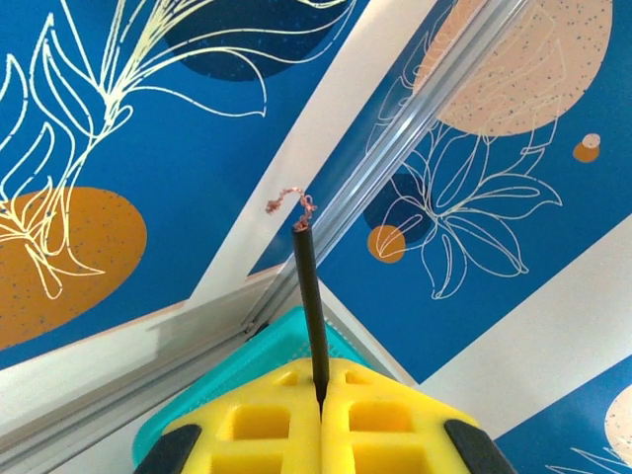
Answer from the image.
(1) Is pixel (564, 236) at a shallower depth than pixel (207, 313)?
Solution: Yep
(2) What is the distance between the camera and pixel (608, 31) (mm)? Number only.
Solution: 430
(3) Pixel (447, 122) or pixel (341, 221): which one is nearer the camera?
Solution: pixel (447, 122)
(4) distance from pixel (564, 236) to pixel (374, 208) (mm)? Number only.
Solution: 255
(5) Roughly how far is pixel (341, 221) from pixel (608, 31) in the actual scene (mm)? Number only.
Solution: 400
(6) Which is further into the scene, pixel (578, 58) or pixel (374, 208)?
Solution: pixel (374, 208)
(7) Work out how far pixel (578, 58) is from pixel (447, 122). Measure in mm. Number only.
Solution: 158
